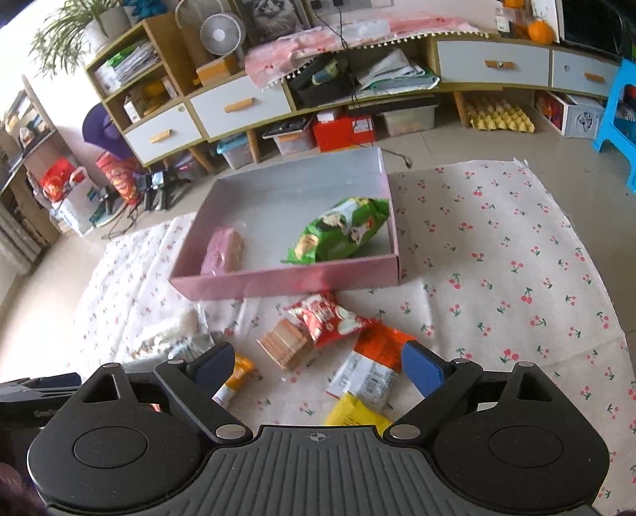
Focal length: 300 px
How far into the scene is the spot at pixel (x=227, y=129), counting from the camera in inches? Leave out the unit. 41
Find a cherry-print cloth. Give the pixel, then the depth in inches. (x=497, y=246), 11in
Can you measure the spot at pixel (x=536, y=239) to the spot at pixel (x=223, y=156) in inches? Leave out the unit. 48
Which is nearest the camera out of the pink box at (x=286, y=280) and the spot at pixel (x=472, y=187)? pink box at (x=286, y=280)
